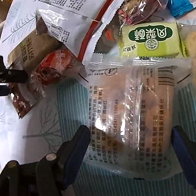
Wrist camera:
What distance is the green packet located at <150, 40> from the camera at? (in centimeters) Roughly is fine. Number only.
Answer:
13
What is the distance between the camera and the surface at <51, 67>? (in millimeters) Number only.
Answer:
158
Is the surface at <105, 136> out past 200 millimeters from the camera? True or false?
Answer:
false
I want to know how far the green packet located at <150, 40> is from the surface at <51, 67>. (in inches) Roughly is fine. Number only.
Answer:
4
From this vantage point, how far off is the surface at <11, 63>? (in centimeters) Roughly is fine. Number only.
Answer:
22
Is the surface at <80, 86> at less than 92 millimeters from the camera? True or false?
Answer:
false
